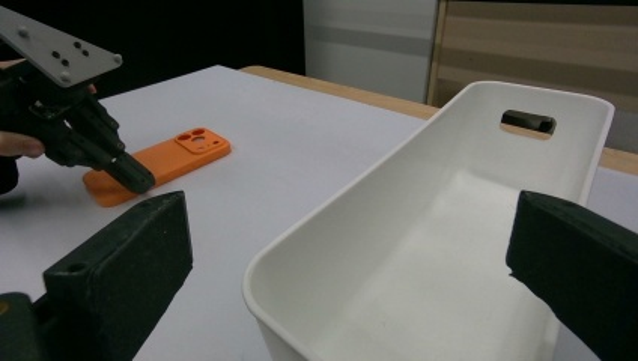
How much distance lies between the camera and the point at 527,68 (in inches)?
48.26

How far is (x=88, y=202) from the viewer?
1.072 ft

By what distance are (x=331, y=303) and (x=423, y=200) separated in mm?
122

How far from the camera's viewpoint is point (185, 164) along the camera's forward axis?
14.03 inches

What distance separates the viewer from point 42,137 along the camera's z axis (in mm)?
265

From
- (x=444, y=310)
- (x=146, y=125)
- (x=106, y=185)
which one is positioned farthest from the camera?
(x=146, y=125)

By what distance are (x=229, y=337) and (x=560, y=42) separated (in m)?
1.412

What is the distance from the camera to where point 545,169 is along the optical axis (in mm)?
283

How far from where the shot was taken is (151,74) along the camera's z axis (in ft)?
3.724

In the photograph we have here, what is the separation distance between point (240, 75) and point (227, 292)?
52.8cm

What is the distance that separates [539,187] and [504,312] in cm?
13.9

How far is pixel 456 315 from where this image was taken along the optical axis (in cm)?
20.3

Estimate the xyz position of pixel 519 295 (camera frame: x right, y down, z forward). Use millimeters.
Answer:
(131, 76, 212)

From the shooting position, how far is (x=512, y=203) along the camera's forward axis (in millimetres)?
286

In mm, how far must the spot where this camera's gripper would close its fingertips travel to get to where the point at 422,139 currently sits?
127

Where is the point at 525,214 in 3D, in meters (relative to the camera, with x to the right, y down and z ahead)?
(0.056, 0.009, 0.088)

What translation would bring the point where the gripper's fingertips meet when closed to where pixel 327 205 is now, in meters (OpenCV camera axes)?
(-0.005, 0.005, 0.041)

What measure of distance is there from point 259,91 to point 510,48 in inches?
44.01

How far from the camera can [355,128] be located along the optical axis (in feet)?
1.414

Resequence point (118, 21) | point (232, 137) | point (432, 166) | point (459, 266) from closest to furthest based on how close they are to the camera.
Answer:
point (459, 266) < point (432, 166) < point (232, 137) < point (118, 21)

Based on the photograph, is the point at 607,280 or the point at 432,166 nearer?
the point at 607,280

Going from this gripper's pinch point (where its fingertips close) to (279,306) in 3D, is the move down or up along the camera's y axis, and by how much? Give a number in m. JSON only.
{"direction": "down", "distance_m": 0.051}

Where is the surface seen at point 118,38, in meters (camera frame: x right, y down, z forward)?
(-0.627, -0.443, 1.015)

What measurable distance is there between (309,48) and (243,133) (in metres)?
1.535

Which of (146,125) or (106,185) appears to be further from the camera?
(146,125)

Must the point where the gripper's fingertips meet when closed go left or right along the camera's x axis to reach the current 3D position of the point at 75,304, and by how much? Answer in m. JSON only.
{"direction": "left", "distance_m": 0.051}

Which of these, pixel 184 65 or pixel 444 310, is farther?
pixel 184 65
